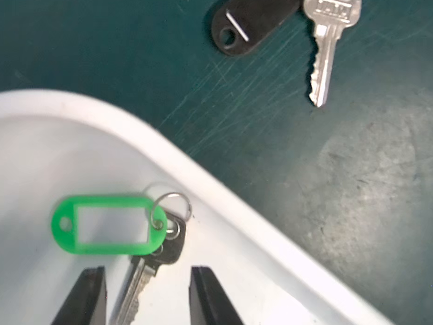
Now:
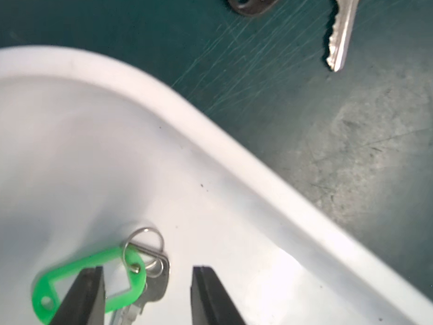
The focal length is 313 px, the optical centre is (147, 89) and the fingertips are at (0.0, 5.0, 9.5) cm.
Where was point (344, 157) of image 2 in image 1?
[332, 189]
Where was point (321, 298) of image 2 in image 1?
out of view
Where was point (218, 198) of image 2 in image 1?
[210, 229]
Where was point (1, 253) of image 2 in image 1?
[0, 279]
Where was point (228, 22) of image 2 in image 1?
[215, 61]
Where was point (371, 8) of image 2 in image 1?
[349, 47]
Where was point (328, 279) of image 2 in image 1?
[321, 314]
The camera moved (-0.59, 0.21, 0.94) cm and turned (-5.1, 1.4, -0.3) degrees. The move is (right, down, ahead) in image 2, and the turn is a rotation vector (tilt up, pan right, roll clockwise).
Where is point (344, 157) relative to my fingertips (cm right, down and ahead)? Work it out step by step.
Same point in image 1: (332, 189)
Lens distortion: small
With the camera's turn undone = (332, 189) rotated by (5.1, -1.4, 0.3) degrees = (317, 159)
Parallax in x = 317 - 344 = -27 px
Pixels from centre = 317 - 147 = 170 px
Depth = (focal length * move right - pixels from centre * move ahead) / parallax = (313 * (-0.59) - 170 * 0.94) / (-27) = (-184.67 - 159.8) / (-27) = -344.47 / (-27) = 12.8 cm
Right of the camera: about 8.1 cm
Down from the camera: about 2.6 cm
From the fingertips = (right, down, depth) - fingertips = (8.1, 2.6, 12.8) - (0.0, 5.0, 9.5) = (8.1, -2.4, 3.3) cm
Between the fingers? no
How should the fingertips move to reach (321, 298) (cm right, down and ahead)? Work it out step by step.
Same point in image 1: out of view, so can't triangulate
Estimated depth: about 12.2 cm
Right of the camera: about 6.8 cm
Down from the camera: about 7.6 cm
From the fingertips = (right, down, depth) - fingertips = (6.8, 7.6, 12.2) - (0.0, 5.0, 9.5) = (6.8, 2.6, 2.7) cm
Between the fingers? no
